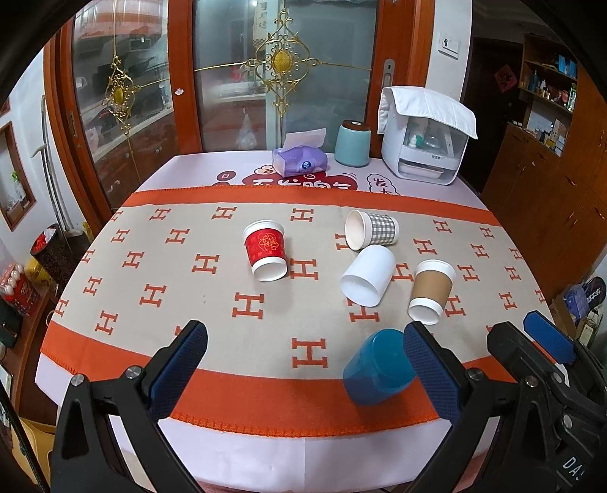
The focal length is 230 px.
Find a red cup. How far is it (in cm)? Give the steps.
Position in the image: (266, 250)
Edges: (261, 220), (269, 281)
Size in the image = √((269 - 261)² + (281 - 220)²) = 62 px
Physical size ≈ 10.0 cm
Depth = focal length × physical size / size in the image = 230 × 10.0 / 62 = 37.1 cm
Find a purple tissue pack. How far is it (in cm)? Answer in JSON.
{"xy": [300, 159], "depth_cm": 60.4}
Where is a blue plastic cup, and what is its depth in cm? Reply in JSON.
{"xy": [378, 368], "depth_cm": 18.9}
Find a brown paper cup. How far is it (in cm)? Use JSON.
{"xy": [431, 290], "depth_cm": 30.5}
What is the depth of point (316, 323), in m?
0.329
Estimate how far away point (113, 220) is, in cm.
47.7
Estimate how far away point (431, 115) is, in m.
0.484
